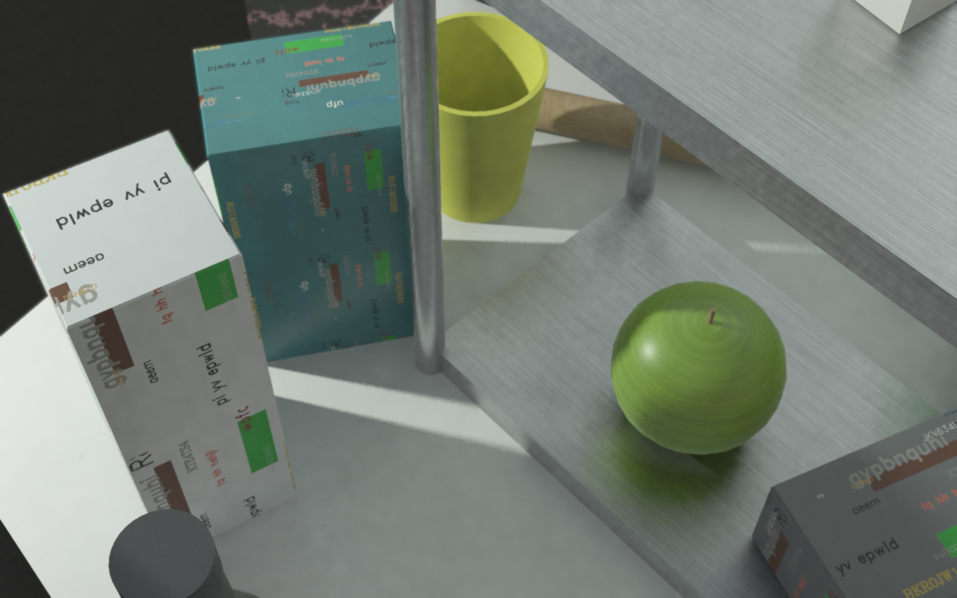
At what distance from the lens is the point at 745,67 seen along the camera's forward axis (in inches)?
16.10

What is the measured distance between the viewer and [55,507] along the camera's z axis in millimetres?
639

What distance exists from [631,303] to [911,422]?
151 mm

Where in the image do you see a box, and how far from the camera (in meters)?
(312, 183), 0.583 meters

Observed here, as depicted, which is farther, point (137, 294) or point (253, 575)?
point (253, 575)

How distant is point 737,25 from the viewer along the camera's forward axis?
0.420 metres

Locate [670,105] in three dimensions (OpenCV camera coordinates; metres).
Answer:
(0.059, -0.060, 0.406)

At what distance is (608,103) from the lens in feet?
2.504

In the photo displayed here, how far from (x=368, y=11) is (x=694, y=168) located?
141.1 cm

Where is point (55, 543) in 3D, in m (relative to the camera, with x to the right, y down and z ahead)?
(-0.202, 0.116, 0.628)

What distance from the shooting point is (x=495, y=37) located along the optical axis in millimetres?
706

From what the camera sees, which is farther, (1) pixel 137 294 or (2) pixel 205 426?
(2) pixel 205 426

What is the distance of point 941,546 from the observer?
0.555 meters

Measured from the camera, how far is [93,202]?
49.9cm

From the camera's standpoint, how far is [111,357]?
490 millimetres

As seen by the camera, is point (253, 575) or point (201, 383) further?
point (253, 575)

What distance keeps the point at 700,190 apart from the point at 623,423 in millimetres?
175

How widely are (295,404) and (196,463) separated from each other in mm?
105
